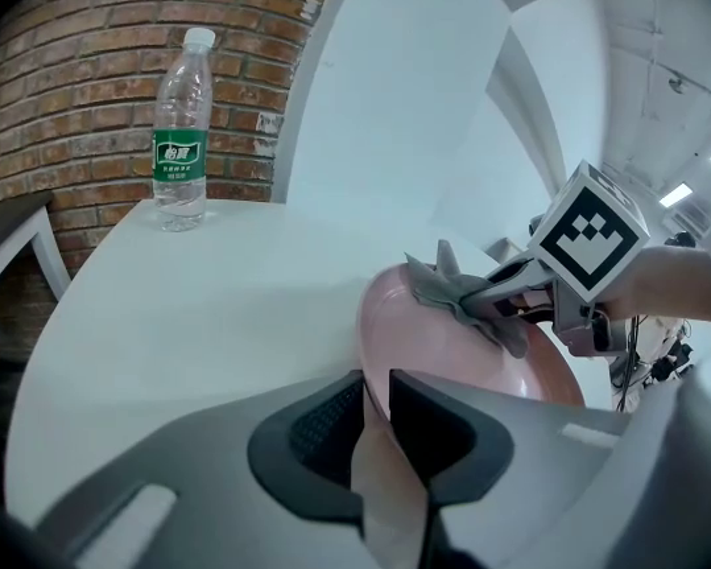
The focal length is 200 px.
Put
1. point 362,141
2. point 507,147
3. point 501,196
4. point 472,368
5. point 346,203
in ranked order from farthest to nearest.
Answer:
point 501,196 > point 507,147 > point 346,203 > point 362,141 > point 472,368

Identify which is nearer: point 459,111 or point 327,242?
point 327,242

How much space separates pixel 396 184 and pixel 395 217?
0.09 m

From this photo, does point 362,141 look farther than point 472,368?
Yes

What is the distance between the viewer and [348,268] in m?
0.25

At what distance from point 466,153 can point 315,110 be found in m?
0.72

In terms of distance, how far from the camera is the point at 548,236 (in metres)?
0.10

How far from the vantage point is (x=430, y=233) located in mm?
499

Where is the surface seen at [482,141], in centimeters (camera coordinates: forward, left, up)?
(65.6, -54.9, 63.3)

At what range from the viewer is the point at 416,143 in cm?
37.9

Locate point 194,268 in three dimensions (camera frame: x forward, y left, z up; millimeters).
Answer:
(168, 158, 14)

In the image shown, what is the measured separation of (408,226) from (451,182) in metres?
0.49

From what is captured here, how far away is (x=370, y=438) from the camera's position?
0.355 feet

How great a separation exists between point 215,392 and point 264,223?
0.783ft

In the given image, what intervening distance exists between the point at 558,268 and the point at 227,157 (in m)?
0.61

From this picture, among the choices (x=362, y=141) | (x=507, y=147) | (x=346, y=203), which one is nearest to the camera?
(x=362, y=141)

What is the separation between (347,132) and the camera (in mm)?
315

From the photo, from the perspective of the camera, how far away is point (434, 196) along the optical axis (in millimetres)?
507

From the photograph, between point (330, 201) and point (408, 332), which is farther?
point (330, 201)

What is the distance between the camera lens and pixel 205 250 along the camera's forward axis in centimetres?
19.2

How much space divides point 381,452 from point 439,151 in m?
0.57

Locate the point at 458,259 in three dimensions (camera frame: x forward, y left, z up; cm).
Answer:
(40.3, -22.7, 5.5)

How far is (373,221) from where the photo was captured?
42.7 centimetres
